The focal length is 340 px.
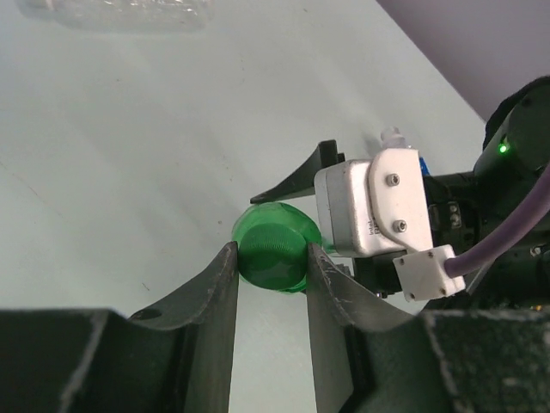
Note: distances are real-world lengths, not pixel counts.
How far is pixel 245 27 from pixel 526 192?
470 millimetres

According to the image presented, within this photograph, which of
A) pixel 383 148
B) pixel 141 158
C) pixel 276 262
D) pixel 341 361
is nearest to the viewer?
pixel 341 361

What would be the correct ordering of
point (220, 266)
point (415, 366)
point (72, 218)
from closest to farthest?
1. point (415, 366)
2. point (220, 266)
3. point (72, 218)

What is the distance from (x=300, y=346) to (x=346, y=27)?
0.53 metres

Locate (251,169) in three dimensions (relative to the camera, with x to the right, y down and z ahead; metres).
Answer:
(-0.034, -0.050, 0.427)

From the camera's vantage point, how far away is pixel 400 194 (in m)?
0.14

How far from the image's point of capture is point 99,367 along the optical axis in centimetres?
3.7

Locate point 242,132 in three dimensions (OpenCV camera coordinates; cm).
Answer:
(-4.6, -10.1, 44.2)

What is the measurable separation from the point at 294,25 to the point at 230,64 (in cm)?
15.3

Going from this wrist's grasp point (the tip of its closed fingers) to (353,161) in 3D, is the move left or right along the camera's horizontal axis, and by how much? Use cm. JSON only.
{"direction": "right", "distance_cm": 3.4}

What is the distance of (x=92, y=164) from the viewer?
1.195ft

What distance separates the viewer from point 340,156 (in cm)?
21.3

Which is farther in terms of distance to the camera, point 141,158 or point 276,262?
point 141,158

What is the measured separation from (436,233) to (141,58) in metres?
0.41

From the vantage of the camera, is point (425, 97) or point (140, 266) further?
point (425, 97)

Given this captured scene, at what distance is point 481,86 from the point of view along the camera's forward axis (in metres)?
0.66

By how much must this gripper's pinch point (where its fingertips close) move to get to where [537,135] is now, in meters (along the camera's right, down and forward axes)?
(0.119, -0.051, 0.000)

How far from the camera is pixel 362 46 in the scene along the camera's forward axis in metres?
0.59

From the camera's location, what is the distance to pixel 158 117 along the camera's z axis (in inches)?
16.13

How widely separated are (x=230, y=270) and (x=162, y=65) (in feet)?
1.33

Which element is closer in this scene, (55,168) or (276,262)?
(276,262)

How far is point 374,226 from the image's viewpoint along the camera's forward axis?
0.463ft

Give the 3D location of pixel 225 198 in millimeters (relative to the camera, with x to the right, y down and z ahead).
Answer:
(-63, -13, 402)

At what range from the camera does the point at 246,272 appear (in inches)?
5.52

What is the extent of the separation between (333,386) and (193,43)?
49.0cm

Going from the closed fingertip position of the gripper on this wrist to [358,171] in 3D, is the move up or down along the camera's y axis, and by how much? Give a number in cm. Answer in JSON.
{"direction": "up", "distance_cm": 3.3}

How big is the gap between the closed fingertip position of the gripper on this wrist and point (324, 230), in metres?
0.03
